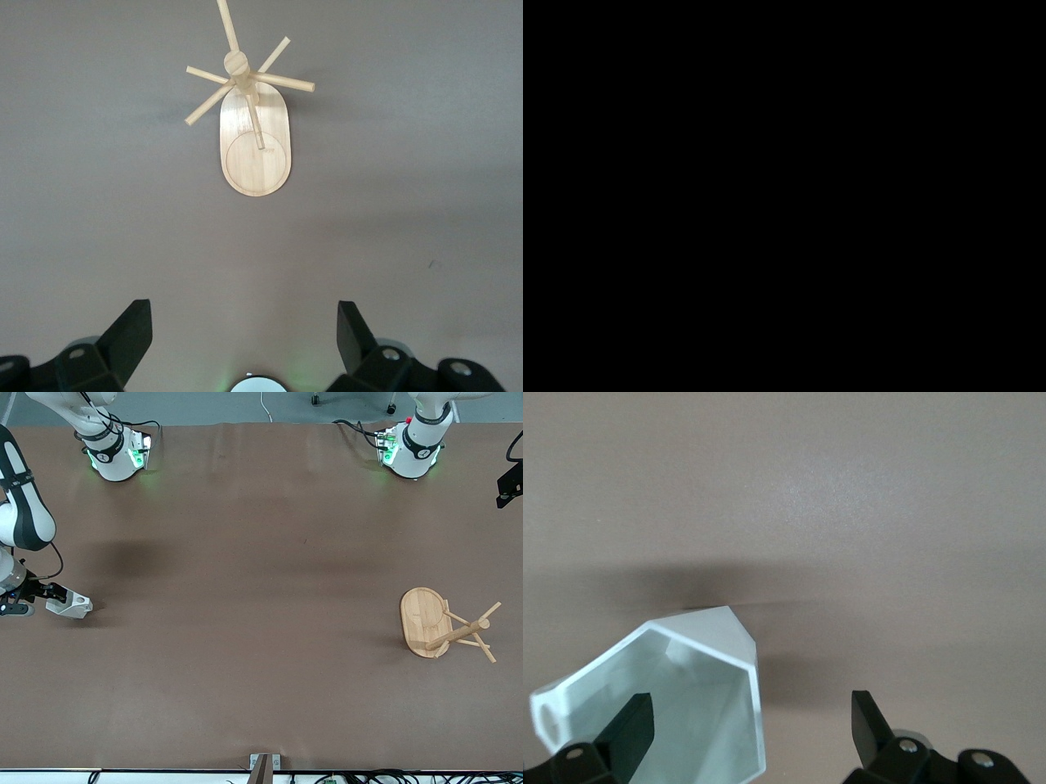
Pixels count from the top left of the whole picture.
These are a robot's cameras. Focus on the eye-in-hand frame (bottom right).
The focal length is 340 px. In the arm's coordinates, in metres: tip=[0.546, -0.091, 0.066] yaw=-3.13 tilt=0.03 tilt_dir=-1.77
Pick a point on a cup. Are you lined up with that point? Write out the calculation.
Cup: pixel (698, 710)
Where the gripper would land: (757, 656)
Error right in the picture ≈ -0.035 m
Error up in the picture ≈ -0.025 m
Picture right, in the arm's axes = (cos(yaw), sin(yaw)) = (cos(-3.13), sin(-3.13)) = (-1.000, -0.012)
Picture up, in the arm's axes = (-sin(yaw), cos(yaw)) = (0.012, -1.000)
Move = error right * picture right + error up * picture up = -0.035 * (-1.000, -0.012) + (-0.025) * (0.012, -1.000) = (0.035, 0.025) m
Goal = tip + move = (0.546, -0.091) + (0.035, 0.025) = (0.581, -0.066) m
Length of the move = sqrt(0.035^2 + 0.025^2) = 0.043 m
Lined up (within 0.02 m)? 0.043 >= 0.02, so no
